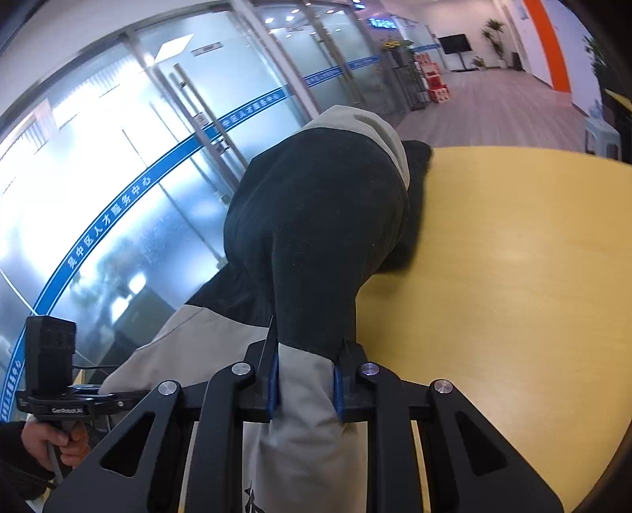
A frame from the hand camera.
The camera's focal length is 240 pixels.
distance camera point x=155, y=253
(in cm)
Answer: 127.1 cm
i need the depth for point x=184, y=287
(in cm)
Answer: 141.3 cm
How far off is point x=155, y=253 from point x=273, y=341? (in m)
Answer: 1.473 m
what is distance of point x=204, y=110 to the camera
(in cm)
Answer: 132.5 cm
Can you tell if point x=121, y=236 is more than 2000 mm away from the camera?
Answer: No
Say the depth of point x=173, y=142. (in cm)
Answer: 126.2 cm
